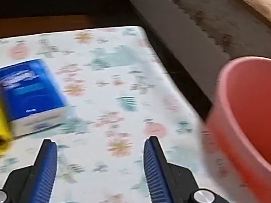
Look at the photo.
How wide do my fingers need to spread to hold the blue tissue pack at (35, 96)? I need it in cm.
5.4
What's the distance from my viewpoint to the flower-print tablecloth at (99, 67)? I need it in cm.
32.9
